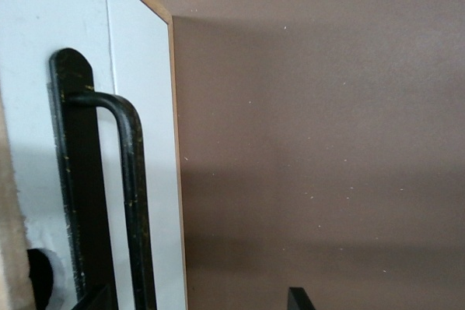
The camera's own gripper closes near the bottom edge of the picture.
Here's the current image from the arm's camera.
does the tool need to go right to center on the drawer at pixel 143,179 No.
